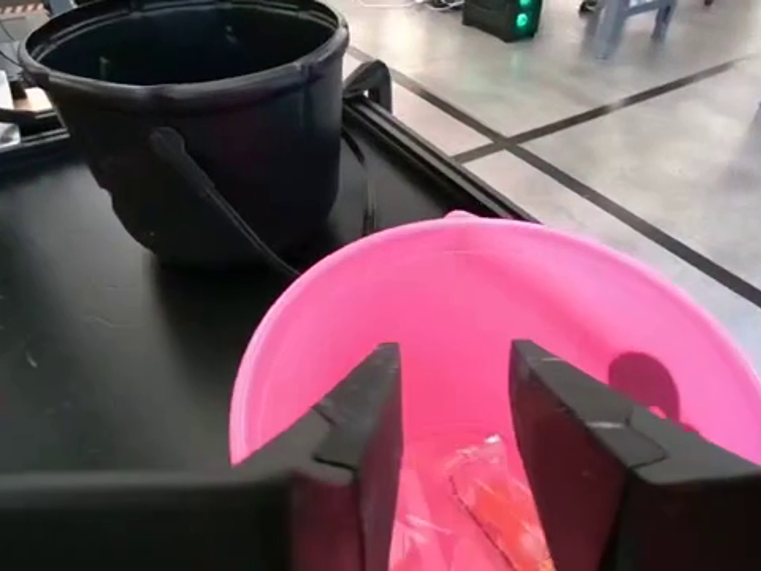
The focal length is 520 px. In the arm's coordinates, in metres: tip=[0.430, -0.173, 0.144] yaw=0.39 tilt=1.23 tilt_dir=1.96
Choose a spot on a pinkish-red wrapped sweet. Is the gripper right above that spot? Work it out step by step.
Pinkish-red wrapped sweet: at (478, 500)
Spot straight below the gripper: below the image
Gap right in the image ~ 0.022 m
Gap up in the image ~ 0.037 m
Image right, in the arm's axes = (cos(yaw), sin(yaw)) = (cos(0.39), sin(0.39)) = (0.925, 0.380)
Image up, in the arm's axes = (-sin(yaw), cos(yaw)) = (-0.380, 0.925)
Move = gap right * image right + gap up * image up = 0.022 * (0.925, 0.380) + 0.037 * (-0.380, 0.925) = (0.006, 0.043) m
Goal = tip + move = (0.430, -0.173) + (0.006, 0.043) = (0.436, -0.130) m
Distance to move = sqrt(0.006**2 + 0.043**2) = 0.043 m
Lined up (within 0.02 m)? 0.043 >= 0.02, so no
